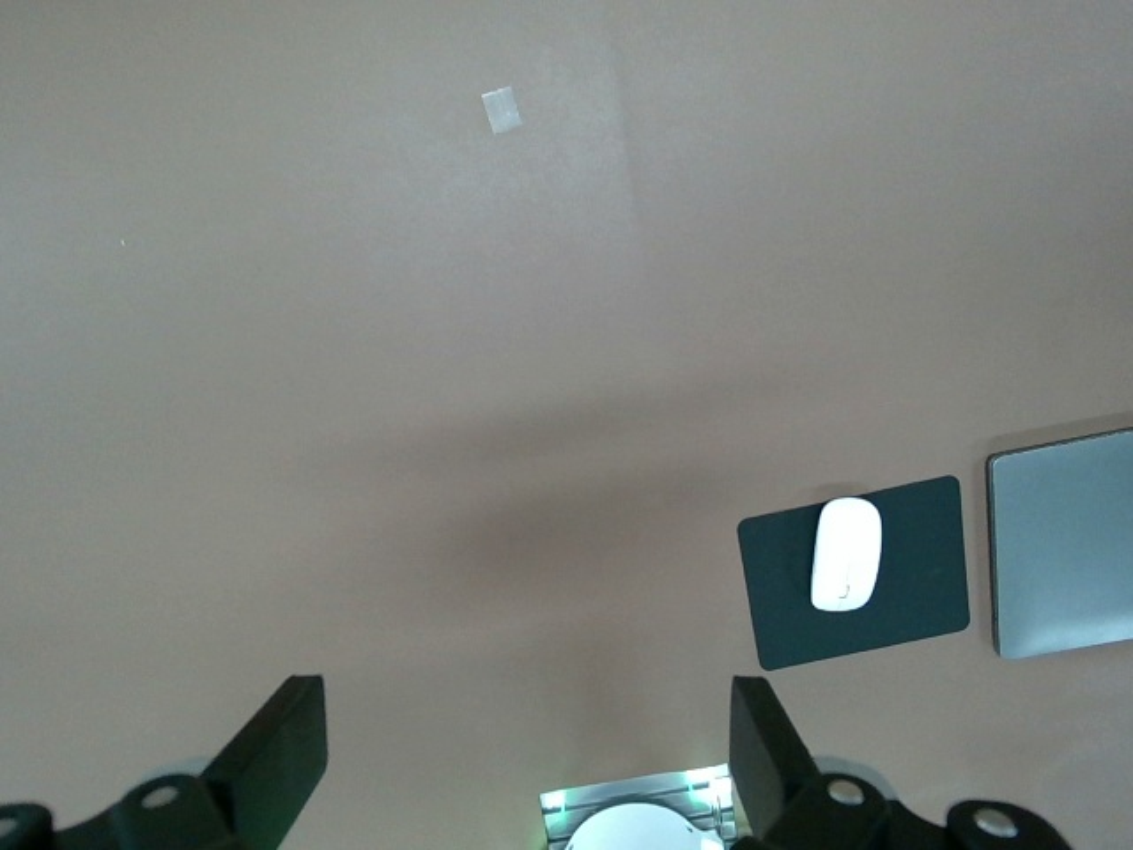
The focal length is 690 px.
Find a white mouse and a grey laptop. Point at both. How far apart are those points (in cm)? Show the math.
White mouse: at (847, 544), depth ~ 61.5 cm
Grey laptop: at (1059, 496), depth ~ 61.9 cm
Difference across the image ~ 20.1 cm
Depth difference = 61.9 - 61.5 = 0.4 cm
Straight-line distance = sqrt(difference across the image**2 + depth difference**2) = sqrt(20.1**2 + 0.4**2) = 20.1 cm
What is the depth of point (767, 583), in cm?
64.2
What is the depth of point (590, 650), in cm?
66.0
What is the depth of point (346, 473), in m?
0.610
